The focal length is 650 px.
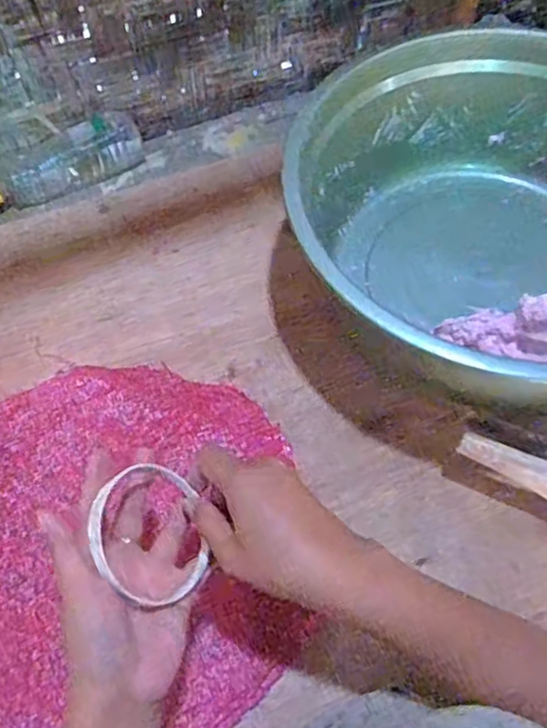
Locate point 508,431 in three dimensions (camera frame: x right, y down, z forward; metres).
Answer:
(0.209, 0.060, 0.584)

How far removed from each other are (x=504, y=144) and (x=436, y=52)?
13.9 centimetres

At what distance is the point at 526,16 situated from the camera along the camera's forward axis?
0.990m

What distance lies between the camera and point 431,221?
774 millimetres

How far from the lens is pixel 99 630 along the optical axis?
1.291 ft

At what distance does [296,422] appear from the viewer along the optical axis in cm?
64.2

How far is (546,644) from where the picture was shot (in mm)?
437

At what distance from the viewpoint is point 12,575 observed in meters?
0.571

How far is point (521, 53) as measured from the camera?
2.238ft

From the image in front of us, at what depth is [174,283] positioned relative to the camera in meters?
0.728

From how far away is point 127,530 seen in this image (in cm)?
46.4

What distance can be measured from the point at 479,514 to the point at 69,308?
0.464m

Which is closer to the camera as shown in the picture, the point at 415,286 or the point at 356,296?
the point at 356,296

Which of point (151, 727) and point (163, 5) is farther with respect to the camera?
point (163, 5)

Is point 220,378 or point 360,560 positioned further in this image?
point 220,378

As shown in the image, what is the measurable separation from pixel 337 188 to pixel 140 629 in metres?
0.493

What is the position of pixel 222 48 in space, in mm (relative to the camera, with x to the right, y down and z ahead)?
(-72, -445, 904)

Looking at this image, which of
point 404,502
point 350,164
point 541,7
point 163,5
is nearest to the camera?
point 404,502

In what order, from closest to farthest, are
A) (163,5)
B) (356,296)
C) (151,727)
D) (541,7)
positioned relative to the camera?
(151,727), (356,296), (163,5), (541,7)

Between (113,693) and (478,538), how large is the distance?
0.346 metres

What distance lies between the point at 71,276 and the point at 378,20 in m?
0.601

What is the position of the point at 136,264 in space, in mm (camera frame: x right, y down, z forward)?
(-155, -113, 737)

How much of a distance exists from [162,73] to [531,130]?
0.497 meters
